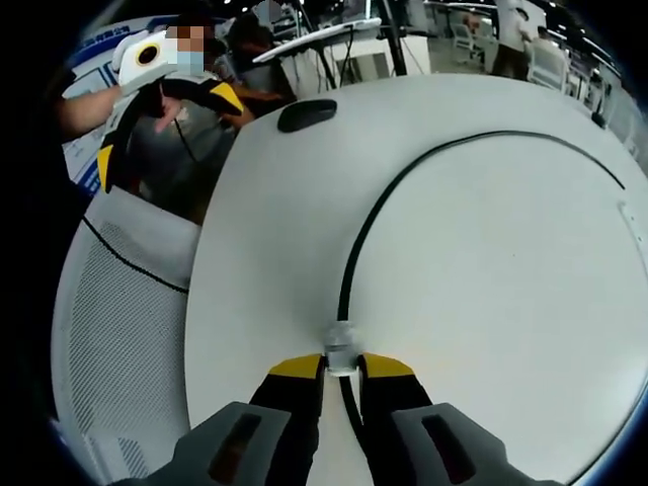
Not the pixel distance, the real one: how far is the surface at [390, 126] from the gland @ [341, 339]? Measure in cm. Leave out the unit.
25.7
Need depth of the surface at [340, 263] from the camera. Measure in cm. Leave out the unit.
16.2
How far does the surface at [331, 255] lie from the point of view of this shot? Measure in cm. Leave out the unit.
16.7
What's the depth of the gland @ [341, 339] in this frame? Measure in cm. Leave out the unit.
11.4
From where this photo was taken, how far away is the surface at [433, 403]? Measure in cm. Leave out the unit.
9.6
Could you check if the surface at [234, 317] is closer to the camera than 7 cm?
nope
